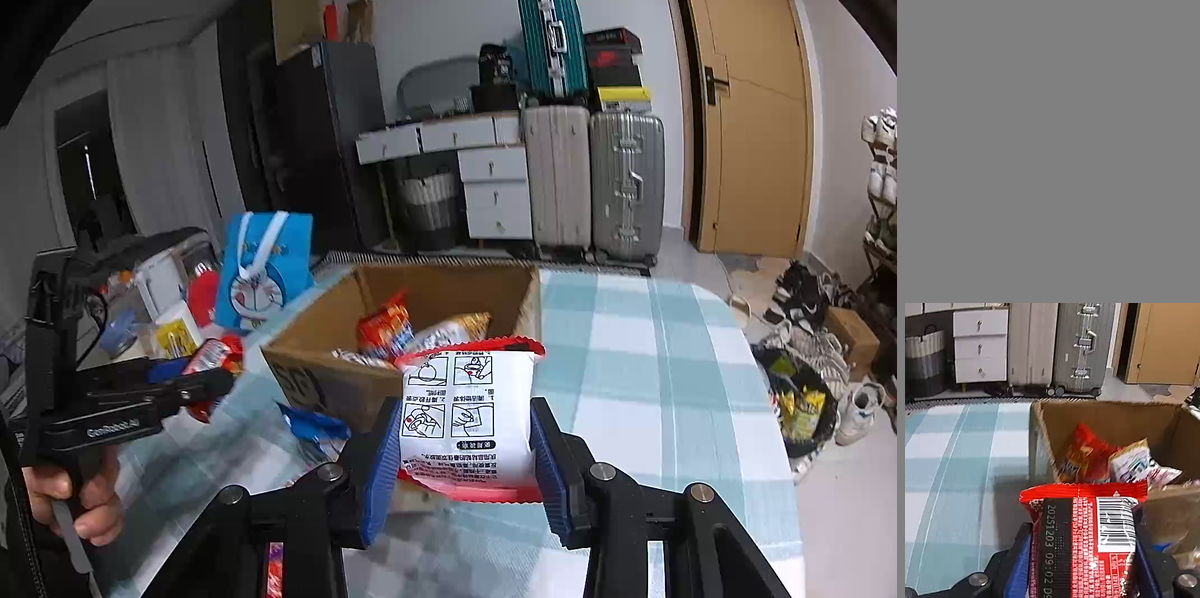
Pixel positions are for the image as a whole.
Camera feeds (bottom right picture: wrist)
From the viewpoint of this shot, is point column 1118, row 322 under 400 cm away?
Yep
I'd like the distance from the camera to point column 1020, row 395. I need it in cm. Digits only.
171.3
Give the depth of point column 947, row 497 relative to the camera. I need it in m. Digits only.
0.300
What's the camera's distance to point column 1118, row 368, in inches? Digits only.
86.3
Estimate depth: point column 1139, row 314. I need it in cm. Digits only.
176.6
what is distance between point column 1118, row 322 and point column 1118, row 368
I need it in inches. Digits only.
16.3
